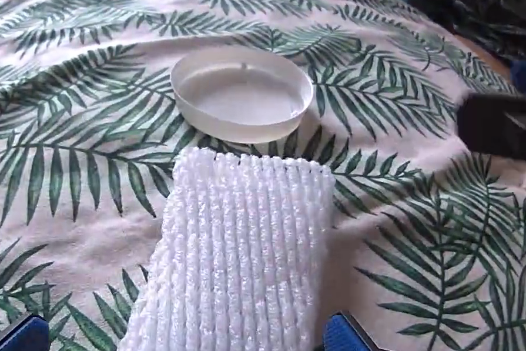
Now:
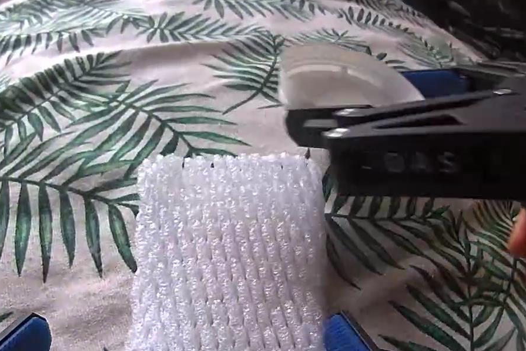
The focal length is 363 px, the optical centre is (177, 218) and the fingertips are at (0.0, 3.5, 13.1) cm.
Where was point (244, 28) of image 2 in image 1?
[246, 24]
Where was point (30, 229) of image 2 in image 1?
[62, 182]
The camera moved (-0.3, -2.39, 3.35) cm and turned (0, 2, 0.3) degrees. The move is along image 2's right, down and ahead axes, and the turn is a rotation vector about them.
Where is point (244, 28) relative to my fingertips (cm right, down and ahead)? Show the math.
In image 1: (246, 24)
Lens distortion: too large to triangulate
Depth ≈ 27.4 cm
Right of the camera ≈ 5.7 cm
Down from the camera ≈ -16.1 cm
From the fingertips = (right, down, depth) - fingertips = (5.7, -16.1, 27.4) - (0.0, 3.5, 13.1) = (5.7, -19.6, 14.3) cm
Between the fingers? no
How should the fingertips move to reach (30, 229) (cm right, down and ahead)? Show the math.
In image 1: (62, 182)
Lens distortion: small
Without the rotation = (62, 182) rotated by (0, -2, -0.3) degrees = (48, 182)
Disparity in y = 182 - 229 = -47 px
Pixels from centre = 182 - 218 = -36 px
Depth = (focal length * move down - pixels from centre * move ahead) / disparity = (363 * (-2.39) - (-36) * 3.35) / (-47) = (-867.57 - (-120.6)) / (-47) = -746.97 / (-47) = 15.9 cm
Right of the camera ≈ -6.8 cm
Down from the camera ≈ 0.5 cm
From the fingertips = (right, down, depth) - fingertips = (-6.8, 0.5, 15.9) - (0.0, 3.5, 13.1) = (-6.8, -3.0, 2.8) cm
Between the fingers? no
